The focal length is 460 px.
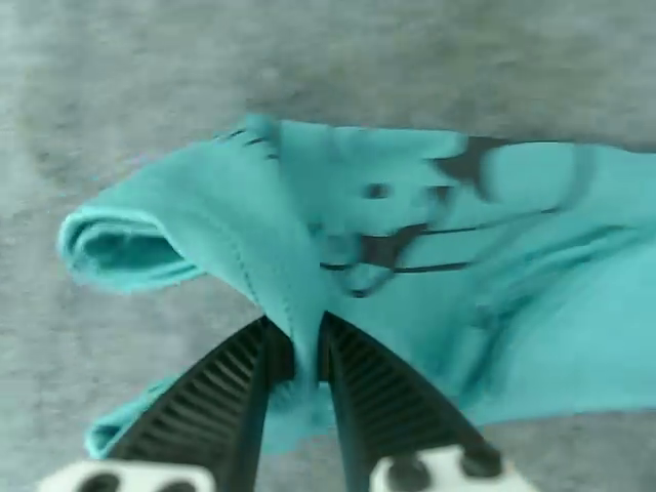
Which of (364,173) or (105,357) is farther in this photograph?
(105,357)

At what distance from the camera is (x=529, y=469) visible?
0.788 feet

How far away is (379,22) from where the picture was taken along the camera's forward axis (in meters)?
0.189

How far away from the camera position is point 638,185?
0.611ft

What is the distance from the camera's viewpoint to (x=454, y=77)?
0.640 ft

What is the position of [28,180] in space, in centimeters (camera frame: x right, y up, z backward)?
(-12.5, 2.8, -19.5)

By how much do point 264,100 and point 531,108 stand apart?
0.114 m

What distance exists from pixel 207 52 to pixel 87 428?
181 millimetres

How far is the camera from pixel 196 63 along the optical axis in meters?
0.188

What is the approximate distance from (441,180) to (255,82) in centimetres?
8.6

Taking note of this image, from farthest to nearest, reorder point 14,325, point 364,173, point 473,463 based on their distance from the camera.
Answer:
point 14,325, point 364,173, point 473,463

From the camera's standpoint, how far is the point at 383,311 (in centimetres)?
19.3

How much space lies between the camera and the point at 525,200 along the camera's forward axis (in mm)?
187

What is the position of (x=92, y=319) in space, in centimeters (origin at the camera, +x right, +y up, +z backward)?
(-10.5, -3.2, -21.0)

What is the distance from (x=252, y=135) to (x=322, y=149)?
29mm

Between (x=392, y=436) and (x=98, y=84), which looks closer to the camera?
(x=392, y=436)

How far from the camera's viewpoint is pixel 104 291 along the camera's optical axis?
0.679 ft
